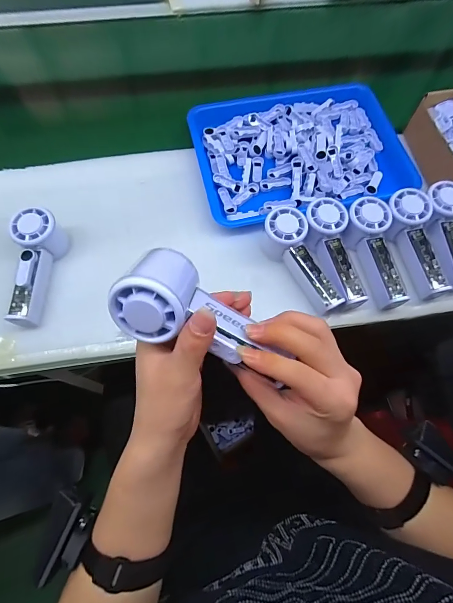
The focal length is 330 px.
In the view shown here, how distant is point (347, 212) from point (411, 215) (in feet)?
0.287

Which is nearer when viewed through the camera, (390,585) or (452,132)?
(390,585)

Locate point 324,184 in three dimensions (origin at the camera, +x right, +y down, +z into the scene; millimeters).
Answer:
(152, -181, 507)

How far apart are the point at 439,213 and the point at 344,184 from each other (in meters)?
0.140

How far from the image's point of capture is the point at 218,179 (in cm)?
51.8

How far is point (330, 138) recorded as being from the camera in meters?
0.534

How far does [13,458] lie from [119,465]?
50.5cm

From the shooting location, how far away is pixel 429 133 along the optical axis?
536 mm

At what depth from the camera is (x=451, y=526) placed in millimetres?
323

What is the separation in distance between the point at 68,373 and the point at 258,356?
405 mm

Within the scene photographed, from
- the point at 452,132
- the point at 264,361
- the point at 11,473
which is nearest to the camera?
the point at 264,361

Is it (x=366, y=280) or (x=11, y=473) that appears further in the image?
(x=11, y=473)

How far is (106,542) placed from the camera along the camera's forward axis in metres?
0.276

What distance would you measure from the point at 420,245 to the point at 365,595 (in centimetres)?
39.6

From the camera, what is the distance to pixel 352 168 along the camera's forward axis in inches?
20.94

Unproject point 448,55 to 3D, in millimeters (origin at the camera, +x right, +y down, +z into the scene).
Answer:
(631, -699, 929)

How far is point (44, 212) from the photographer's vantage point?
43.4 cm

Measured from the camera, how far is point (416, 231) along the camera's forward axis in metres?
0.455

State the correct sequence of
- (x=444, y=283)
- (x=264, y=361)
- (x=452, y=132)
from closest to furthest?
1. (x=264, y=361)
2. (x=444, y=283)
3. (x=452, y=132)

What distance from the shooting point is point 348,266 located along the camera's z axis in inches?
17.25

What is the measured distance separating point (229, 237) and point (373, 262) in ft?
0.677

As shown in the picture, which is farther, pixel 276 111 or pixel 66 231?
pixel 276 111

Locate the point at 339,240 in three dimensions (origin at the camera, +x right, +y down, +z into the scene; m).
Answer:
(0.154, -0.084, 0.446)
